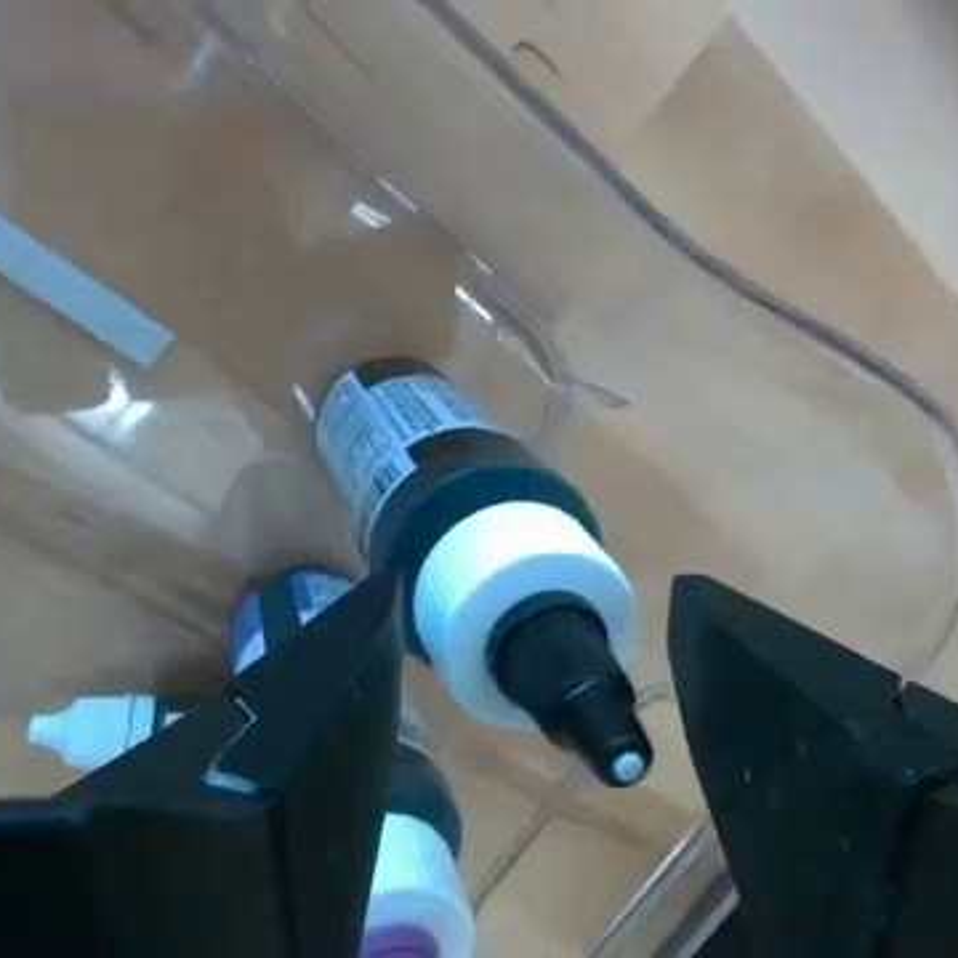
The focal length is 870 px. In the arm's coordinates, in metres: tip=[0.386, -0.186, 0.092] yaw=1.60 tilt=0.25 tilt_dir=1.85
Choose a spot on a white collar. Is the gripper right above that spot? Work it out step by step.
White collar: pixel (482, 565)
Spot straight below the gripper: (557, 627)
Offset right in the picture ≈ -0.008 m
Offset up in the picture ≈ 0.007 m
Picture right, in the arm's axes = (cos(yaw), sin(yaw)) = (cos(1.60), sin(1.60)) = (-0.029, 1.000)
Picture up, in the arm's axes = (-sin(yaw), cos(yaw)) = (-1.000, -0.029)
Move = offset right × picture right + offset up × picture up = -0.008 × (-0.029, 1.000) + 0.007 × (-1.000, -0.029) = (-0.007, -0.008) m
Target = tip + move = (0.386, -0.186) + (-0.007, -0.008) = (0.379, -0.194) m
Distance to move = √((-0.007)² + (-0.008)²) = 0.011 m
Lined up (within 0.02 m)? 0.011 < 0.02, so yes
